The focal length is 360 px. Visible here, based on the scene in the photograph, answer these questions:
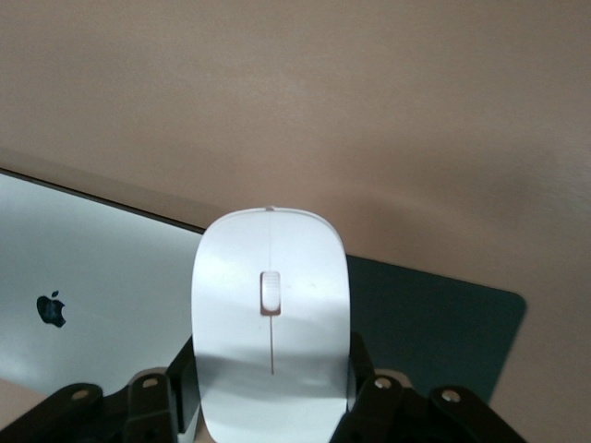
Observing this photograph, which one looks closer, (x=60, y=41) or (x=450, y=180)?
(x=450, y=180)

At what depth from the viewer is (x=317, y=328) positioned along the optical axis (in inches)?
4.94

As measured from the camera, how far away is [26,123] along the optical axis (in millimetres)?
284

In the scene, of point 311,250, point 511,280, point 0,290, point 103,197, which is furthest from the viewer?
point 0,290

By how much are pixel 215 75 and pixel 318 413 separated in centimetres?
21.8

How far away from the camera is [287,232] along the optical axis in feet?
0.411

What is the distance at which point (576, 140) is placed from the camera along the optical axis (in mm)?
215

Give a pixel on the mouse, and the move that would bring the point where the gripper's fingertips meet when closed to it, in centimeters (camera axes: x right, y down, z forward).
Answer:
[269,317], offset (0.0, -3.0, -3.9)

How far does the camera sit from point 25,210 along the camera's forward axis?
295 mm

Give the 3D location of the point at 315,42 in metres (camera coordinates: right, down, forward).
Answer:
(0.011, -0.118, 0.229)

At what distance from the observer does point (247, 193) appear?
26.3cm

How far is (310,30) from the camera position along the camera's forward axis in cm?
22.8

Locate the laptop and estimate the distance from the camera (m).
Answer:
(88, 295), 0.302 m

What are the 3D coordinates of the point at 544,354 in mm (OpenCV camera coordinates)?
(174, 91, 250)

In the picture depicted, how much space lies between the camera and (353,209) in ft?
0.825

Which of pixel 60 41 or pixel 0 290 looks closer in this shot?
pixel 60 41

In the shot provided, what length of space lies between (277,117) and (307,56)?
0.044m

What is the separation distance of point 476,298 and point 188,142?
23.4 cm

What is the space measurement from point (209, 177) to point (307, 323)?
0.564 feet
